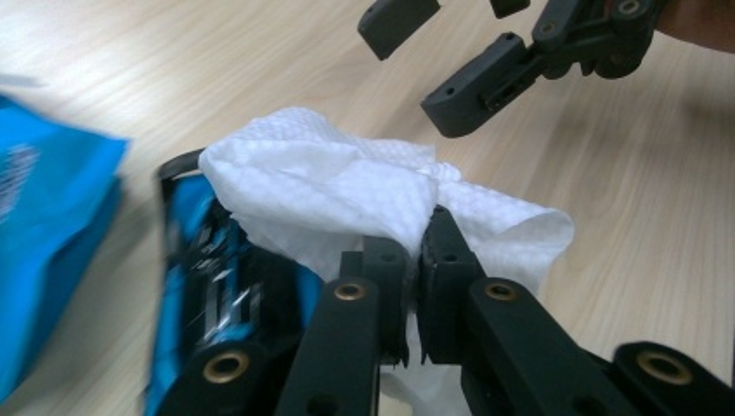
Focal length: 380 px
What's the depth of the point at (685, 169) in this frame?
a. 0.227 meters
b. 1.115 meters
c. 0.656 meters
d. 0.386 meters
a

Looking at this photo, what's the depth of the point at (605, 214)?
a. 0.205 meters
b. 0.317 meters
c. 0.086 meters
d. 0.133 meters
a

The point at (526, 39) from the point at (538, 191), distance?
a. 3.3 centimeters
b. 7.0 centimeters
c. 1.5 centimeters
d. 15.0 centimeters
d

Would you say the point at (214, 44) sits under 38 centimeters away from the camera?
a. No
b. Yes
b

